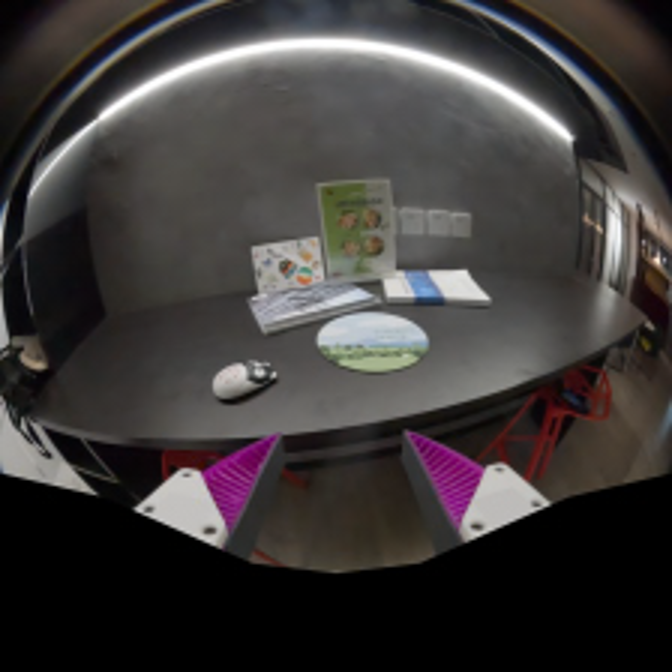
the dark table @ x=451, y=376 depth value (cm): 40.1
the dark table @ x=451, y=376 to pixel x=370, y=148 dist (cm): 71.5
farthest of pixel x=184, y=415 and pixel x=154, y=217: pixel x=154, y=217
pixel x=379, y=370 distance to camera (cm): 42.5
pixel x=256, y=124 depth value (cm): 57.6
